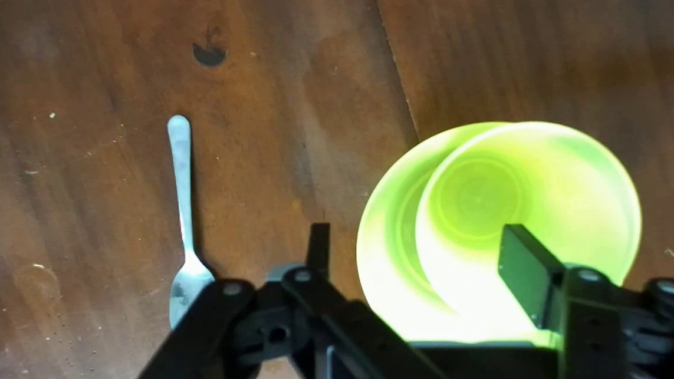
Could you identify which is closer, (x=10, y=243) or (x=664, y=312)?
(x=664, y=312)

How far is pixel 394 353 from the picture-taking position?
0.08m

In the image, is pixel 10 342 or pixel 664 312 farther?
pixel 10 342

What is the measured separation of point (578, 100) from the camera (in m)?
0.23

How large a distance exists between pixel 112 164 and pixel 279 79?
0.12 metres

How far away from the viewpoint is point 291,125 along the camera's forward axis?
0.25 meters

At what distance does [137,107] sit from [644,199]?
289 mm

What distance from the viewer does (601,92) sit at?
8.92 inches

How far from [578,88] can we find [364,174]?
12.1 centimetres

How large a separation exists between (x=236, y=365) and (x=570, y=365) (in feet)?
0.25

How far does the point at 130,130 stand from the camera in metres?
0.26

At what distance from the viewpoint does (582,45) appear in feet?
0.74

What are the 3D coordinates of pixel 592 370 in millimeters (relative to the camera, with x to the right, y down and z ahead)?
(46, 32, 77)

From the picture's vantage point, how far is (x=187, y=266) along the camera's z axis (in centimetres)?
26.5

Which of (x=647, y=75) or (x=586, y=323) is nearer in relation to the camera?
(x=586, y=323)

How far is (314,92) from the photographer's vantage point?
0.803 feet

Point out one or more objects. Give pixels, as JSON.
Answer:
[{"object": "wider yellow bowl", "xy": [378, 225]}, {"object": "yellow cup", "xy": [477, 195]}]

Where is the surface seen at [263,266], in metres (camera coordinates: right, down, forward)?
(-0.044, 0.047, 0.262)
